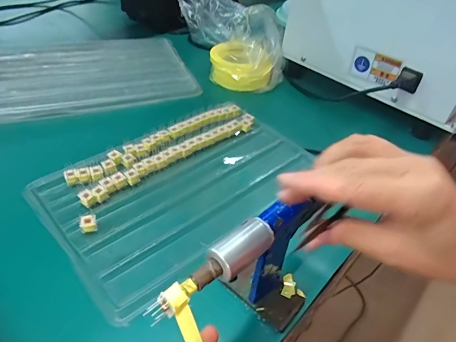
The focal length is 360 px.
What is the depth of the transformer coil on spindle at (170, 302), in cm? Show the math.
Endpoints: (193, 281), (151, 325)
Physical size ≈ 3.5 cm
Size in the image = √((193 − 151)² + (325 − 281)²) = 61 px
Distance from the camera = focal length × physical size ÷ size in the image = 360 × 3.5 ÷ 61 = 20.7 cm
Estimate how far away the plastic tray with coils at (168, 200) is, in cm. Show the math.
Endpoints: (102, 314), (313, 156)
Physical size ≈ 33.0 cm
Size in the image = √((313 − 102)² + (314 − 156)²) = 264 px
Distance from the camera = focal length × physical size ÷ size in the image = 360 × 33.0 ÷ 264 = 45.0 cm
